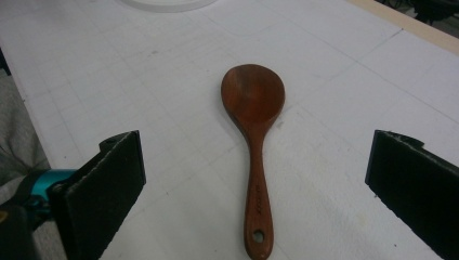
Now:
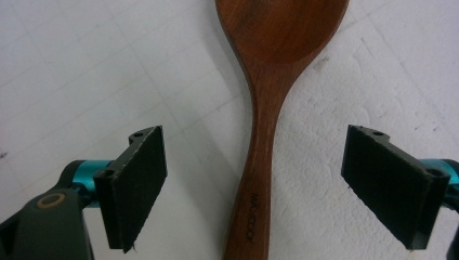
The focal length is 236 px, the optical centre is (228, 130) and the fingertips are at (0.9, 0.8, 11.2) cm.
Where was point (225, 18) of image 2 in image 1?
[228, 107]
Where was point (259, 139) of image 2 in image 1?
[254, 157]
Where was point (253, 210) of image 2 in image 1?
[258, 194]
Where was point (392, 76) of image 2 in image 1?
[317, 127]
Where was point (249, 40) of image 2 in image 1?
[241, 114]
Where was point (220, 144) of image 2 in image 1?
[232, 169]
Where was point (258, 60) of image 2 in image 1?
[247, 122]
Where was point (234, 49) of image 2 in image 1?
[234, 120]
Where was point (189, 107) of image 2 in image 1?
[212, 151]
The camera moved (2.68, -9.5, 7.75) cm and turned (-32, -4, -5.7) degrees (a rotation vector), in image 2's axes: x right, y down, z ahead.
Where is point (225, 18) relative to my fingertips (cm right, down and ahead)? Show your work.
In image 1: (228, 107)
Lens distortion: small
With the camera's turn undone = (228, 107) rotated by (32, 4, 5.7) degrees = (258, -51)
Disparity in y = -51 − 18 = -69 px
Pixels from centre = -51 − 130 = -181 px
Depth = (focal length × move down − pixels from centre × move ahead) ÷ disparity = (236 × (-9.5) − (-181) × 7.75) ÷ (-69) = (-2242 − (-1402.75)) ÷ (-69) = -839.25 ÷ (-69) = 12.2 cm
Right of the camera = (x − centre x) × depth ÷ focal length = (225 − 228) × 12.2 ÷ 236 = -0.2 cm
Down from the camera = (y − centre y) × depth ÷ focal length = (18 − 130) × 12.2 ÷ 236 = -5.8 cm
From the fingertips = (right, down, depth) − fingertips = (-0.2, -5.8, 12.2) − (0.9, 0.8, 11.2) = (-1.1, -6.6, 1.0) cm
Between the fingers? no
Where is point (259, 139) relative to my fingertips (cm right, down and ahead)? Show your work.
In image 1: (254, 157)
Lens distortion: small
With the camera's turn undone = (254, 157) rotated by (32, 4, 5.7) degrees = (279, 21)
Disparity in y = 21 − 139 = -118 px
Pixels from centre = 21 − 130 = -109 px
Depth = (focal length × move down − pixels from centre × move ahead) ÷ disparity = (236 × (-9.5) − (-109) × 7.75) ÷ (-118) = (-2242 − (-844.75)) ÷ (-118) = -1397.25 ÷ (-118) = 11.8 cm
Right of the camera = (x − centre x) × depth ÷ focal length = (259 − 228) × 11.8 ÷ 236 = 1.6 cm
Down from the camera = (y − centre y) × depth ÷ focal length = (139 − 130) × 11.8 ÷ 236 = 0.5 cm
From the fingertips = (right, down, depth) − fingertips = (1.6, 0.5, 11.8) − (0.9, 0.8, 11.2) = (0.7, -0.3, 0.6) cm
Between the fingers? maybe
